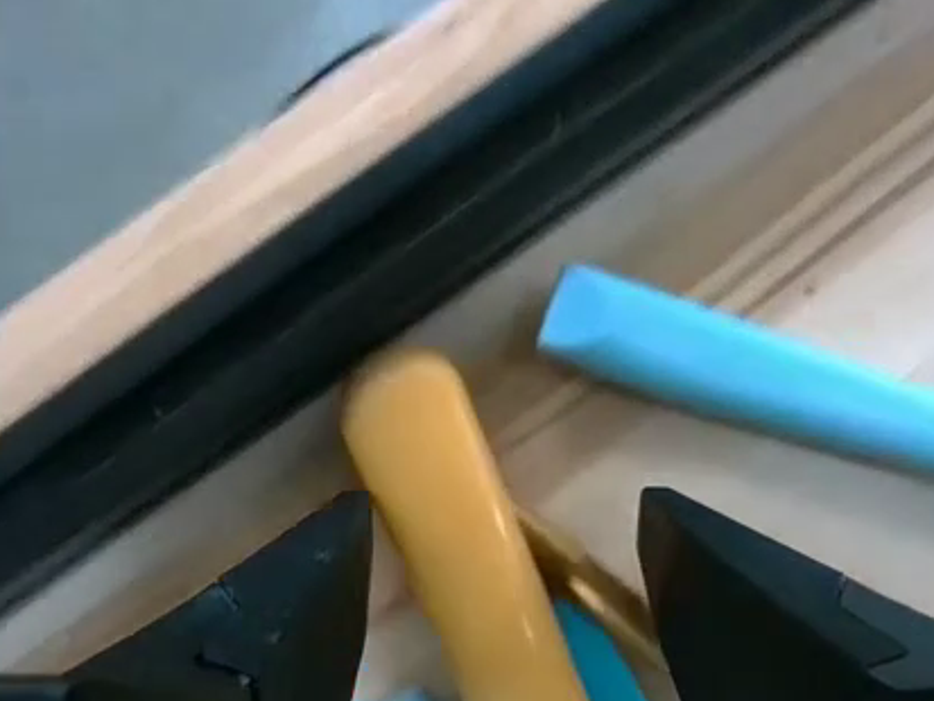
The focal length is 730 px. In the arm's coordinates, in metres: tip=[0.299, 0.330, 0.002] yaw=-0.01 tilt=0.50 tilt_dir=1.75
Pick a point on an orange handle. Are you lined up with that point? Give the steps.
Orange handle: pixel (451, 550)
Where the gripper would land: (513, 524)
Gap right in the picture ≈ -0.009 m
Gap up in the picture ≈ -0.003 m
Picture right, in the arm's axes = (cos(yaw), sin(yaw)) = (cos(-0.01), sin(-0.01)) = (1.000, -0.010)
Picture up, in the arm's axes = (-sin(yaw), cos(yaw)) = (0.010, 1.000)
Move = gap right × picture right + gap up × picture up = -0.009 × (1.000, -0.010) + (-0.003) × (0.010, 1.000) = (-0.009, -0.003) m
Target = tip + move = (0.299, 0.330) + (-0.009, -0.003) = (0.290, 0.327) m
Distance to move = √((-0.009)² + (-0.003)²) = 0.009 m
Lined up (within 0.02 m)? 0.009 < 0.02, so yes
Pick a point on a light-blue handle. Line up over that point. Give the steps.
Light-blue handle: pixel (824, 396)
Where the gripper would land: (513, 524)
Gap right in the picture ≈ 0.045 m
Gap up in the picture ≈ 0.018 m
Picture right, in the arm's axes = (cos(yaw), sin(yaw)) = (cos(-0.01), sin(-0.01)) = (1.000, -0.010)
Picture up, in the arm's axes = (-sin(yaw), cos(yaw)) = (0.010, 1.000)
Move = gap right × picture right + gap up × picture up = 0.045 × (1.000, -0.010) + 0.018 × (0.010, 1.000) = (0.045, 0.018) m
Target = tip + move = (0.299, 0.330) + (0.045, 0.018) = (0.344, 0.348) m
Distance to move = √(0.045² + 0.018²) = 0.048 m
Lined up before the move (within 0.02 m)? 0.048 ≥ 0.02, so no
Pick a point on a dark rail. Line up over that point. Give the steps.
Dark rail: pixel (283, 392)
Where the gripper would land: (513, 524)
Gap right in the picture ≈ -0.034 m
Gap up in the picture ≈ 0.020 m
Picture right, in the arm's axes = (cos(yaw), sin(yaw)) = (cos(-0.01), sin(-0.01)) = (1.000, -0.010)
Picture up, in the arm's axes = (-sin(yaw), cos(yaw)) = (0.010, 1.000)
Move = gap right × picture right + gap up × picture up = -0.034 × (1.000, -0.010) + 0.020 × (0.010, 1.000) = (-0.034, 0.020) m
Target = tip + move = (0.299, 0.330) + (-0.034, 0.020) = (0.265, 0.350) m
Distance to move = √((-0.034)² + 0.020²) = 0.039 m
Lined up before the move (within 0.02 m)? 0.039 ≥ 0.02, so no
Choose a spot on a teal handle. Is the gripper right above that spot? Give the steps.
Teal handle: pixel (623, 697)
Where the gripper would land: (513, 524)
Gap right in the picture ≈ 0.015 m
Gap up in the picture ≈ -0.025 m
Picture right, in the arm's axes = (cos(yaw), sin(yaw)) = (cos(-0.01), sin(-0.01)) = (1.000, -0.010)
Picture up, in the arm's axes = (-sin(yaw), cos(yaw)) = (0.010, 1.000)
Move = gap right × picture right + gap up × picture up = 0.015 × (1.000, -0.010) + (-0.025) × (0.010, 1.000) = (0.015, -0.025) m
Target = tip + move = (0.299, 0.330) + (0.015, -0.025) = (0.314, 0.305) m
Distance to move = √(0.015² + (-0.025)²) = 0.029 m
Lined up (within 0.02 m)? 0.029 ≥ 0.02, so no
